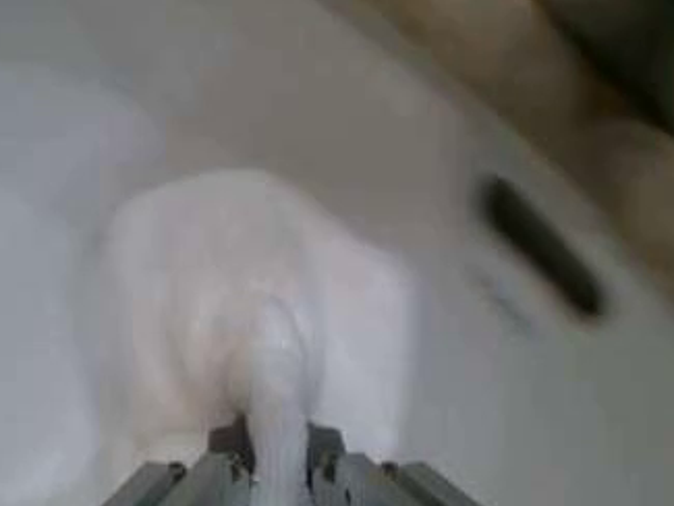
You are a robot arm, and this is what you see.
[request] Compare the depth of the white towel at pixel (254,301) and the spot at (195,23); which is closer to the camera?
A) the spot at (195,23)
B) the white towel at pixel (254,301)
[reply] B
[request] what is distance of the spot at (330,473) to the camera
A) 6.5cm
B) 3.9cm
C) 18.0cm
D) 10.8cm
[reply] C
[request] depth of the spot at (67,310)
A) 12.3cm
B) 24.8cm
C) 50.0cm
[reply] B
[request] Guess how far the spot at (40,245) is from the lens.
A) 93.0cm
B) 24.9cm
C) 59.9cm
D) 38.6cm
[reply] B
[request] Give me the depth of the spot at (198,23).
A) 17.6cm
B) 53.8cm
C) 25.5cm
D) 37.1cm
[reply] C
